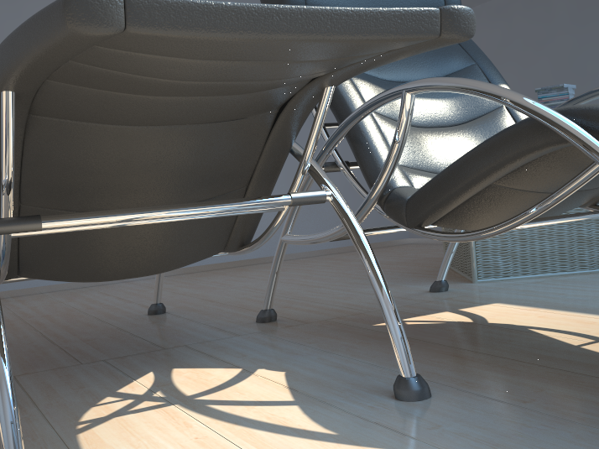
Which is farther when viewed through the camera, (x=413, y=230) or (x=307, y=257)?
(x=307, y=257)

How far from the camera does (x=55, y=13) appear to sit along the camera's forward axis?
2.91 ft

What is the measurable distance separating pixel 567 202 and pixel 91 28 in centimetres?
143

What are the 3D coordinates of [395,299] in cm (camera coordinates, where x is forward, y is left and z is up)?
(285, -37, -29)

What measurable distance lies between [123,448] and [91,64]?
2.24ft

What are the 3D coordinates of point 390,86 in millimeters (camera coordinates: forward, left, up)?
(2303, -280, 427)

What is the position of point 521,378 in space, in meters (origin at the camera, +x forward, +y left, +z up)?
(1.58, -0.47, -0.32)

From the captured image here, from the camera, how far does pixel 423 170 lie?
2101 mm

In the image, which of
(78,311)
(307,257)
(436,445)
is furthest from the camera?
(307,257)

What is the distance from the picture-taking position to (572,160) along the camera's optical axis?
1600mm

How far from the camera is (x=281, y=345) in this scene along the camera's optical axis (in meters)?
2.15

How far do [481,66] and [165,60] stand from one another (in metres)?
1.65

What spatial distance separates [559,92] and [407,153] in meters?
1.43

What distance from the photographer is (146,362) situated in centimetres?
207

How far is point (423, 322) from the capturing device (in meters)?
2.31

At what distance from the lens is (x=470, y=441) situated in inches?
48.2

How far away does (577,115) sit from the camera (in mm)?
1384

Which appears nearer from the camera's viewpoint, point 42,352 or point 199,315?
point 42,352

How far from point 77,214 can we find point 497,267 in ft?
6.89

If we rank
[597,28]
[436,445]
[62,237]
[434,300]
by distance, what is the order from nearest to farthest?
[436,445] < [62,237] < [434,300] < [597,28]

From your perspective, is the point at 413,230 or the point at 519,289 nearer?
the point at 413,230

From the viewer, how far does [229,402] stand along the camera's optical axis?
62.4 inches

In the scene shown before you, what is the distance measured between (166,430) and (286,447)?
0.93 ft
